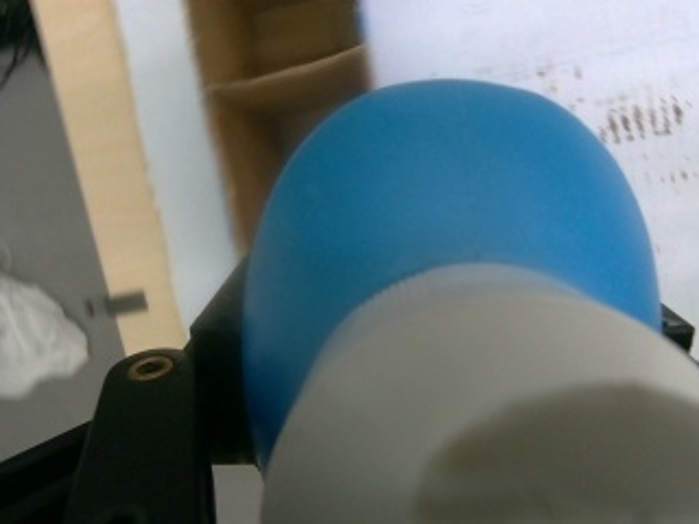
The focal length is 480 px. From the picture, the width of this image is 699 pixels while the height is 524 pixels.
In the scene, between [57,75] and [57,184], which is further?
[57,184]

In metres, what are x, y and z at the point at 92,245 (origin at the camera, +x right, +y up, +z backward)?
(-0.634, 0.040, -1.202)

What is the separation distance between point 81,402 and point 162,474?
1.424 metres

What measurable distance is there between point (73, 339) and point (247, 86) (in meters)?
1.200

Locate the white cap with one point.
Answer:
(520, 415)

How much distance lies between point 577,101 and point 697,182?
13.0 centimetres

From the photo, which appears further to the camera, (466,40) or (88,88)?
(88,88)

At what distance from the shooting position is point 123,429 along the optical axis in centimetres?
7.3

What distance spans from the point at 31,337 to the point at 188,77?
1.089 metres

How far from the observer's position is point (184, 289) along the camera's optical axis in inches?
18.91

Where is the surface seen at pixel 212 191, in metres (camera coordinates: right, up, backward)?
(-0.130, 0.068, -0.459)

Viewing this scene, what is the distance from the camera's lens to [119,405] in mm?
79

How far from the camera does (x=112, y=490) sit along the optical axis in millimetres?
62

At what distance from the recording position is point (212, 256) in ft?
1.541

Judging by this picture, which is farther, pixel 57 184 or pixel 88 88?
pixel 57 184

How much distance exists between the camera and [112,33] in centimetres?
45.8

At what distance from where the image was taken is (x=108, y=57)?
464 millimetres

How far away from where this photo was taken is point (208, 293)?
47.6 centimetres
